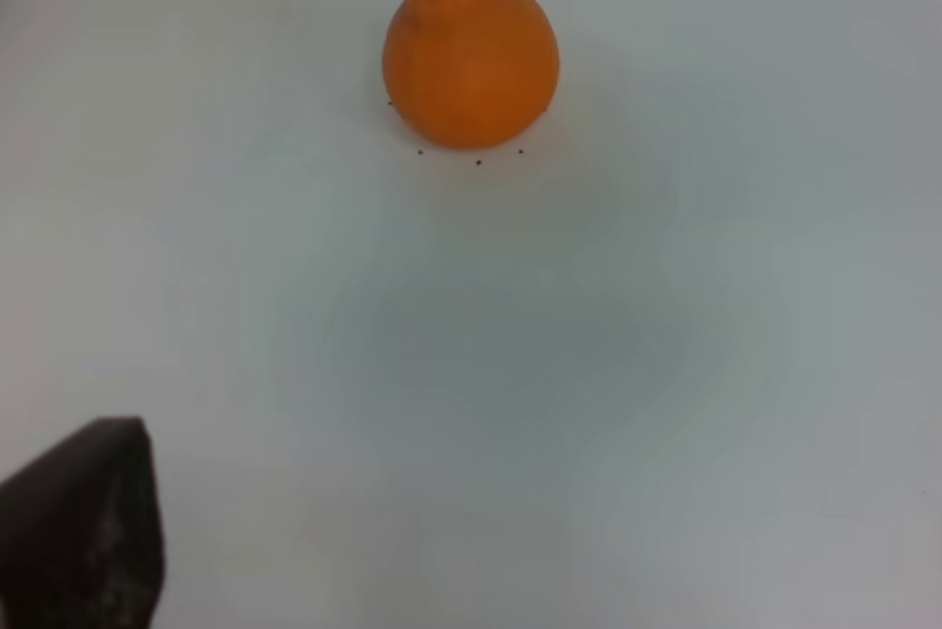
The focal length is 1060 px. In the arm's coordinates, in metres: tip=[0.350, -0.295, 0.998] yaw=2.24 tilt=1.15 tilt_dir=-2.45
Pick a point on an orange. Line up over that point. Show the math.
Orange: pixel (472, 58)
Going straight down, the gripper lands: below the picture
Offset right in the picture ≈ -0.020 m
Offset up in the picture ≈ 0.289 m
Picture right, in the arm's axes = (cos(yaw), sin(yaw)) = (cos(2.24), sin(2.24)) = (-0.620, 0.784)
Picture up, in the arm's axes = (-sin(yaw), cos(yaw)) = (-0.784, -0.620)
Move = offset right × picture right + offset up × picture up = -0.020 × (-0.620, 0.784) + 0.289 × (-0.784, -0.620) = (-0.214, -0.195) m
Goal = tip + move = (0.350, -0.295) + (-0.214, -0.195) = (0.136, -0.490) m
Length of the move = √((-0.214)² + (-0.195)²) = 0.290 m
Lined up before the move (within 0.02 m)? 0.290 ≥ 0.02, so no
